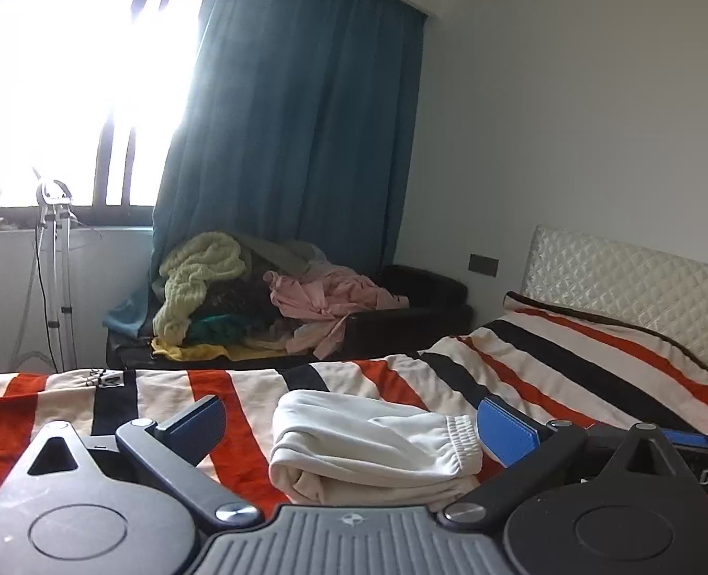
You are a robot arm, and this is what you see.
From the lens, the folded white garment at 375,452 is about 0.569 m away.
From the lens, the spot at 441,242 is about 2.171 m away.
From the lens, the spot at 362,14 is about 2.037 m away.
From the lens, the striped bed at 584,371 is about 1.011 m away.
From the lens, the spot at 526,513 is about 0.056 m away.
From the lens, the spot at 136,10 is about 1.495 m away.
